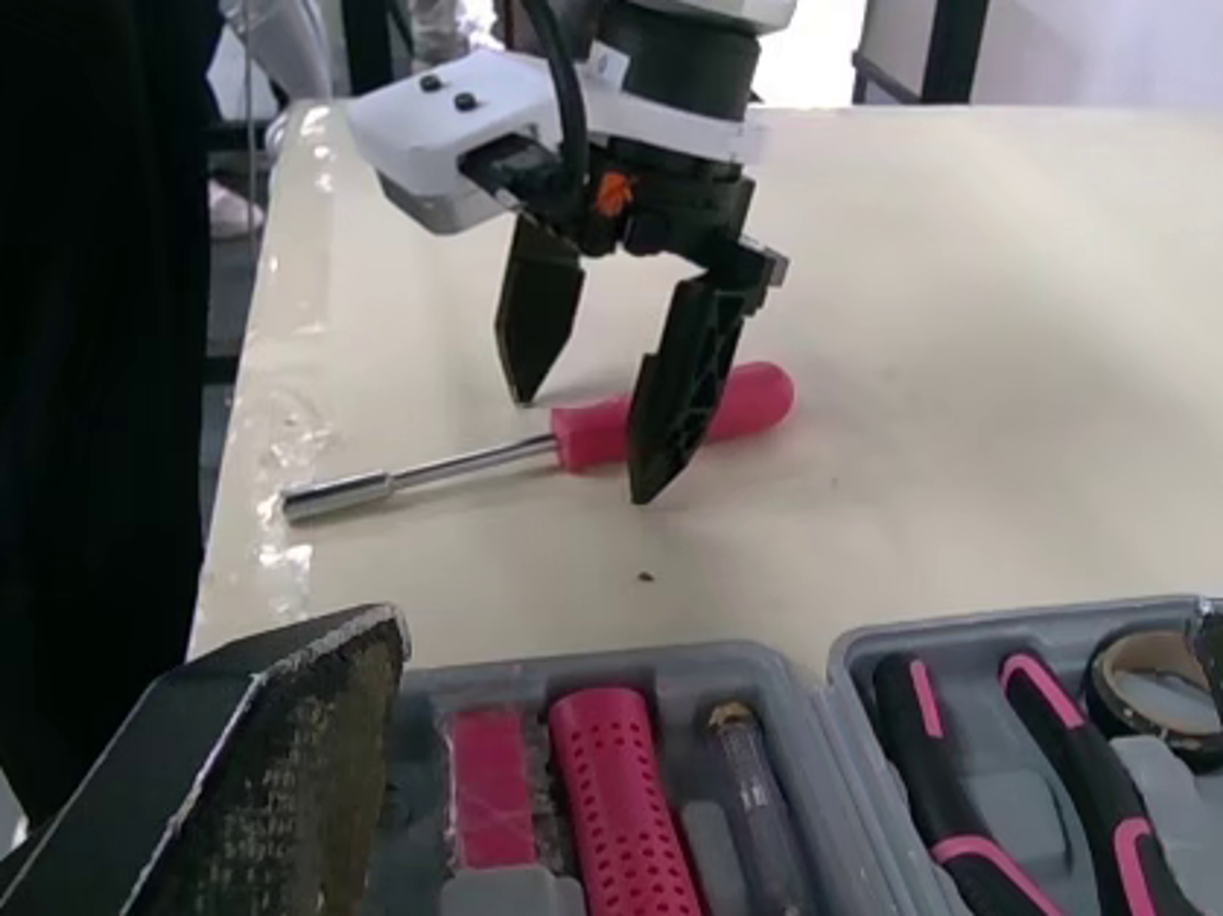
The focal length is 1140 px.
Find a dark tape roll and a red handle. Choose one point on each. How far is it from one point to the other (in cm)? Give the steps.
Dark tape roll: at (1128, 657), depth ~ 29.4 cm
Red handle: at (640, 891), depth ~ 22.7 cm
Difference across the image ~ 13.1 cm
Depth difference = 29.4 - 22.7 = 6.7 cm
Distance = sqrt(difference across the image**2 + depth difference**2) = sqrt(13.1**2 + 6.7**2) = 14.7 cm
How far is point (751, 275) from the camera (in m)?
0.335
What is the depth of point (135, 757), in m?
0.066
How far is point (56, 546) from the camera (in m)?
0.787
